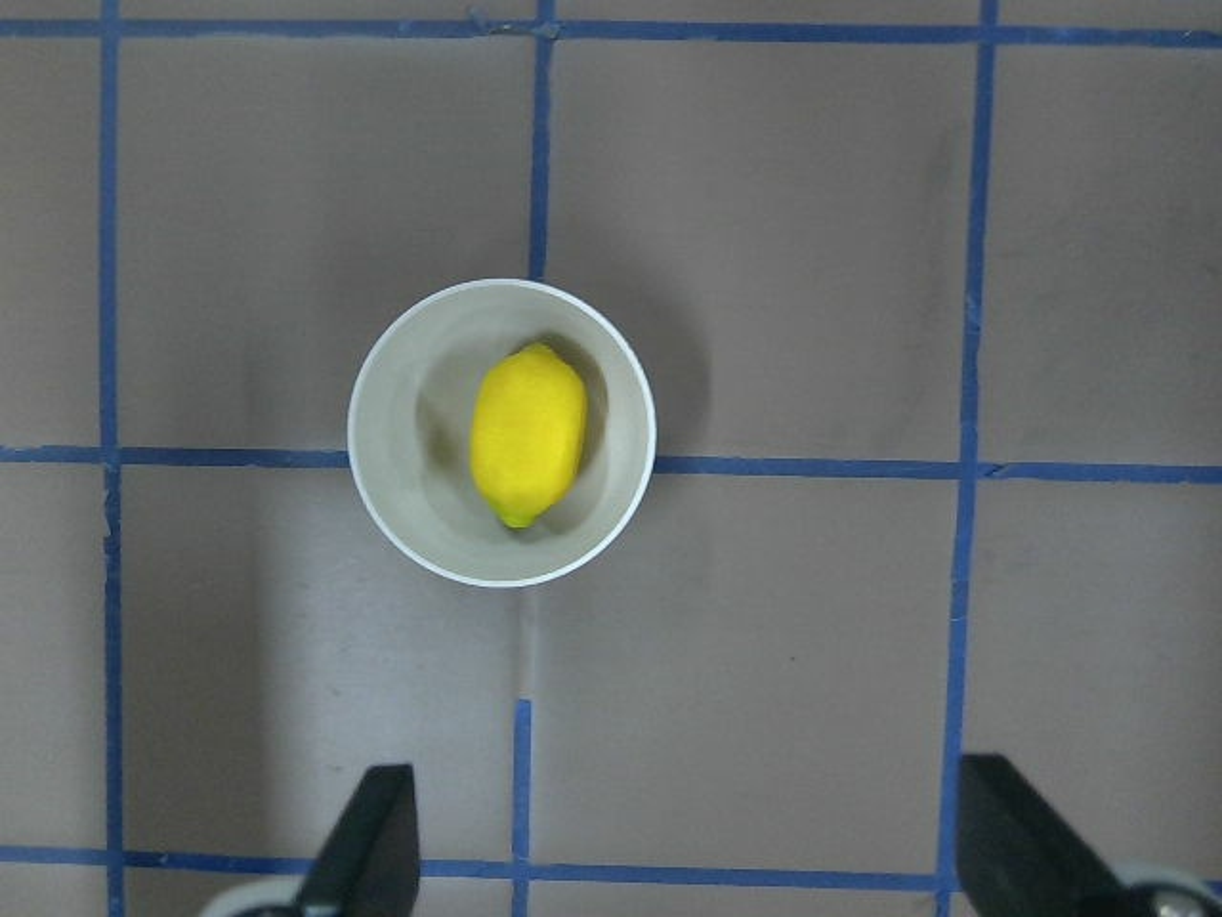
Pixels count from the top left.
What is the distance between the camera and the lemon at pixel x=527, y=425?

17 inches

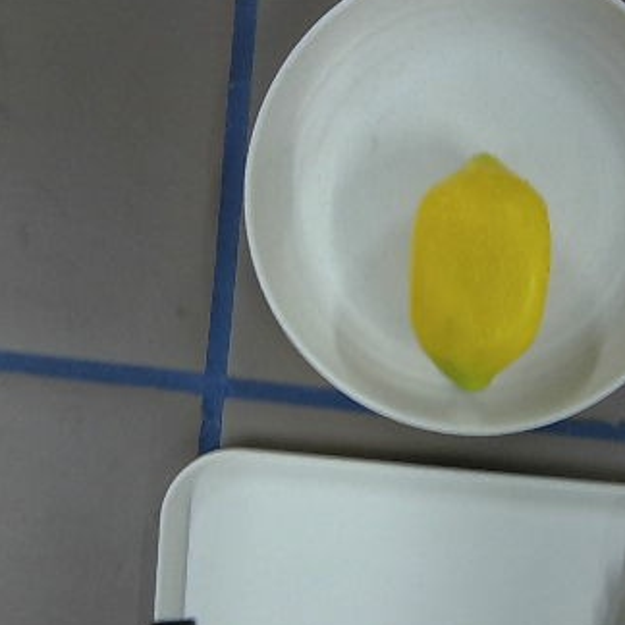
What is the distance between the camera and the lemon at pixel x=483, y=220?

14 inches

